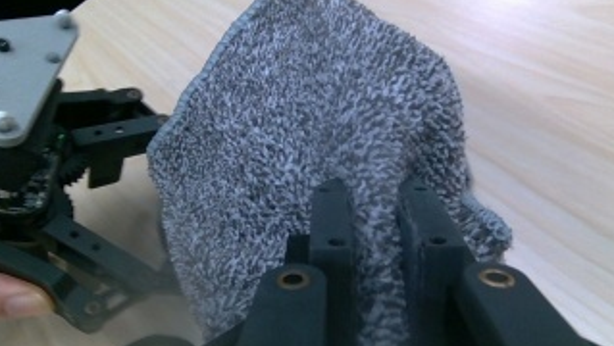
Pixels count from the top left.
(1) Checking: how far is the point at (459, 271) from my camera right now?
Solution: 0.074 m
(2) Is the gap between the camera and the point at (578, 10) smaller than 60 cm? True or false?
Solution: true
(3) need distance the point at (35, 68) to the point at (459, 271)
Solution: 0.156 m
